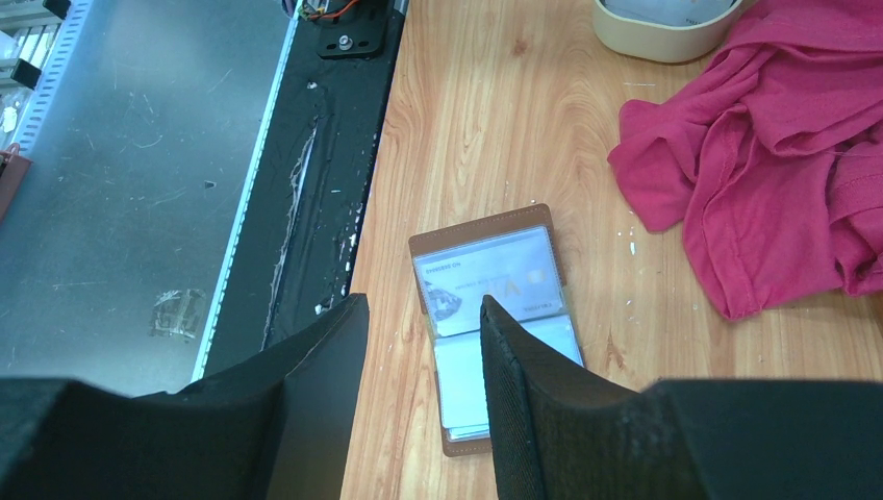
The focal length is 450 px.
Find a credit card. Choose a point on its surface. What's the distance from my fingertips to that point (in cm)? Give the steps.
Where the fingertips would meet: pixel (419, 306), depth: about 14.9 cm
Credit card: pixel (501, 266), depth: about 30.5 cm
Forward = object depth - fingertip depth = 30.5 - 14.9 = 15.6 cm
Right of the fingertips: about 4.9 cm
Down from the fingertips: about -0.7 cm
Total distance = sqrt(forward^2 + right^2 + down^2) = sqrt(15.6^2 + 4.9^2 + (-0.7)^2) = 16.4 cm
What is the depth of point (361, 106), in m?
0.413
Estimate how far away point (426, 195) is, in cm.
37.0
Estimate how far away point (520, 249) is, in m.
0.301
